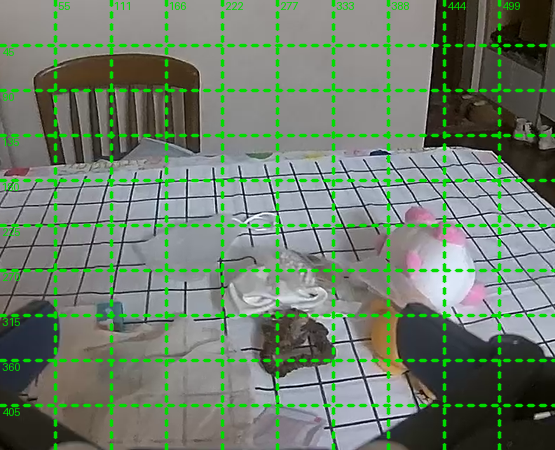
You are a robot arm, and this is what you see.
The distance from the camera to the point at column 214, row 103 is 1.45 m.
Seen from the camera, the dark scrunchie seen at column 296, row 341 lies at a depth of 0.46 m.
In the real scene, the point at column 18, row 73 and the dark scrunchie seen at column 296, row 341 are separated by 1.21 m, point to point.
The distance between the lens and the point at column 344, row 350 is 0.47 m.
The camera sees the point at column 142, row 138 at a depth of 1.34 m.
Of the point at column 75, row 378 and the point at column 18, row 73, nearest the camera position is the point at column 75, row 378.
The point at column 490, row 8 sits 2.92 m from the camera.
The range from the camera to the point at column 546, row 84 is 2.53 m.
